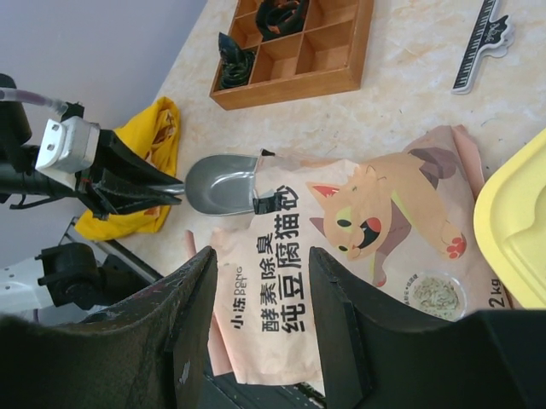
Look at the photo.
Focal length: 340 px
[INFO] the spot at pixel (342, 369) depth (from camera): 8.5 centimetres
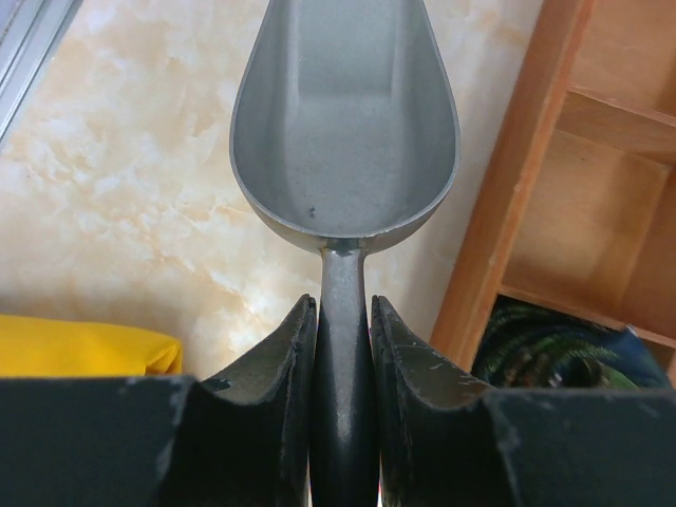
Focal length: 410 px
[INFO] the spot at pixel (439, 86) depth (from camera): 15.8 centimetres
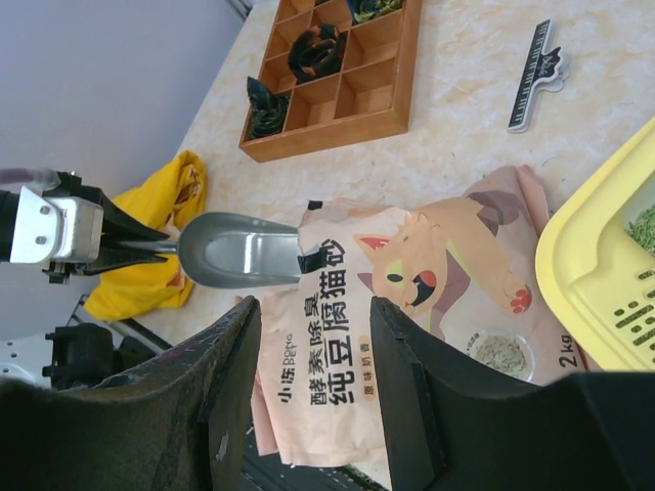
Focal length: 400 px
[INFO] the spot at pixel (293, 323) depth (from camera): 39.3 centimetres
